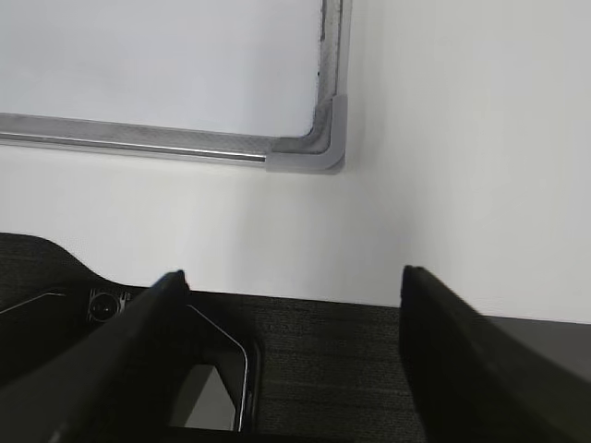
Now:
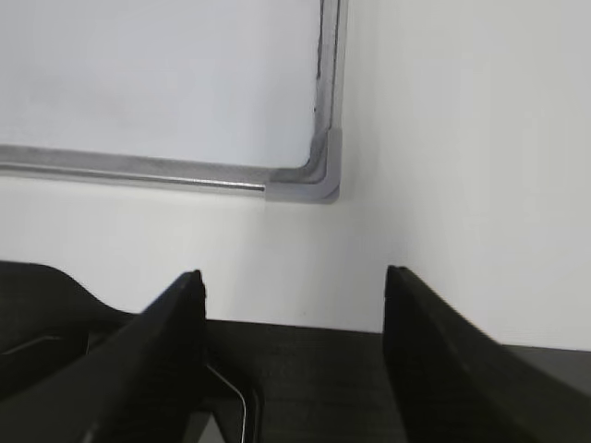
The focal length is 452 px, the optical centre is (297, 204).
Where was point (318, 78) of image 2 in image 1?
[321, 41]
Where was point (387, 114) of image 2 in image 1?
[397, 78]
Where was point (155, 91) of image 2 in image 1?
[145, 51]
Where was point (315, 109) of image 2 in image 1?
[318, 73]
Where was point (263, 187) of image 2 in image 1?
[264, 158]
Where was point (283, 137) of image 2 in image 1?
[285, 103]
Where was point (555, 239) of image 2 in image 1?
[570, 214]
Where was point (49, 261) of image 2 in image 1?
[40, 234]
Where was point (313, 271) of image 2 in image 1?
[315, 246]
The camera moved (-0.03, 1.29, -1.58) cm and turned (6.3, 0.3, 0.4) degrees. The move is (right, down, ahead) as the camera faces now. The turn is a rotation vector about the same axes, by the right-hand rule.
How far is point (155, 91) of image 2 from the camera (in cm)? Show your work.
Same point in image 1: (145, 51)
Lens distortion: small
Corrected for the turn = (145, 51) rotated by (-6.3, -0.3, -0.4) degrees = (146, 105)
Disparity in y = 105 - 91 = 14 px
Pixels from centre = 105 - 204 = -99 px
Depth = (focal length · move down - pixels from centre · move ahead) / disparity = (452 · 1.29 - (-99) · (-1.58)) / 14 = (583.08 - 156.42) / 14 = 426.66 / 14 = 30.5 cm
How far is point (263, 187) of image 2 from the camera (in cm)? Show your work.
Same point in image 1: (264, 158)
Lens distortion: small
Corrected for the turn = (264, 158) rotated by (-6.3, -0.3, -0.4) degrees = (262, 208)
Disparity in y = 208 - 187 = 21 px
Pixels from centre = 208 - 204 = 4 px
Depth = (focal length · move down - pixels from centre · move ahead) / disparity = (452 · 1.29 - 4 · (-1.58)) / 21 = (583.08 - (-6.32)) / 21 = 589.4 / 21 = 28.1 cm
